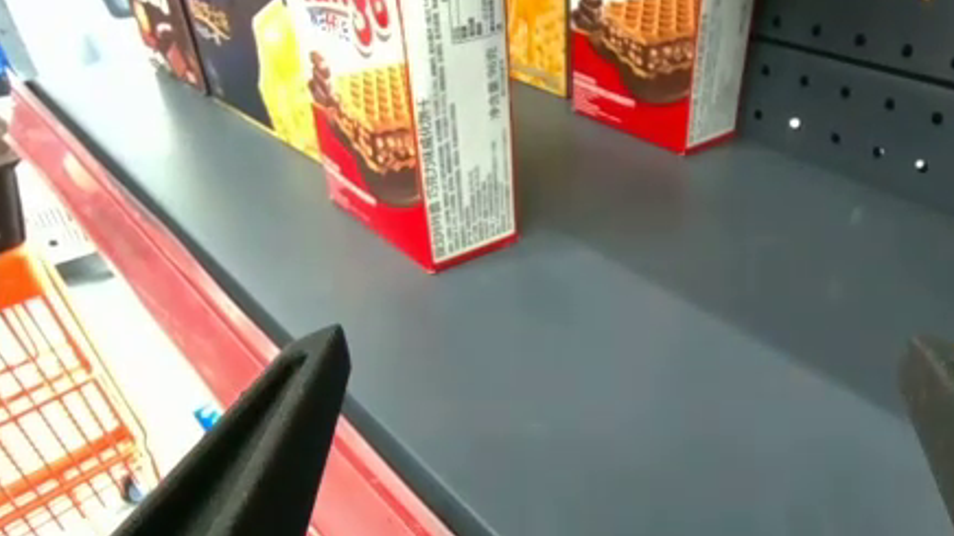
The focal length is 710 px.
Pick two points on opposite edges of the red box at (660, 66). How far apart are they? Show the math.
True size ≈ 10.4 cm
Endpoints: (572, 66), (742, 66)
Size in the image = 742 - 572 = 170 px
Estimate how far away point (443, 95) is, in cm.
26.5
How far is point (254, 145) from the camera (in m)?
0.403
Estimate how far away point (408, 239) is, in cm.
31.0
